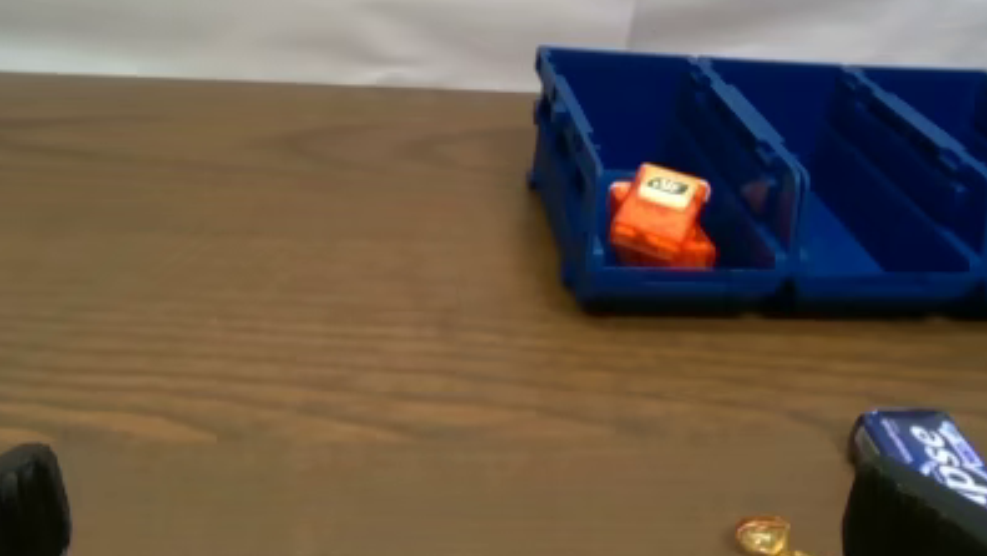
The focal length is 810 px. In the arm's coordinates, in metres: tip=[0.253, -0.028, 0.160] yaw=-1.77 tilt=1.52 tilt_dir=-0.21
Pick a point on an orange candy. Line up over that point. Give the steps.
Orange candy: pixel (661, 215)
Spot straight below the gripper: below the picture
Offset right in the picture ≈ 0.105 m
Offset up in the picture ≈ 0.284 m
Picture right, in the arm's axes = (cos(yaw), sin(yaw)) = (cos(-1.77), sin(-1.77)) = (-0.198, -0.980)
Picture up, in the arm's axes = (-sin(yaw), cos(yaw)) = (0.980, -0.198)
Move = offset right × picture right + offset up × picture up = 0.105 × (-0.198, -0.980) + 0.284 × (0.980, -0.198) = (0.258, -0.159) m
New position = tip + move = (0.253, -0.028) + (0.258, -0.159) = (0.511, -0.187) m
Distance to move = √(0.258² + (-0.159)²) = 0.303 m
Already lined up (within 0.02 m)? 0.303 ≥ 0.02, so no
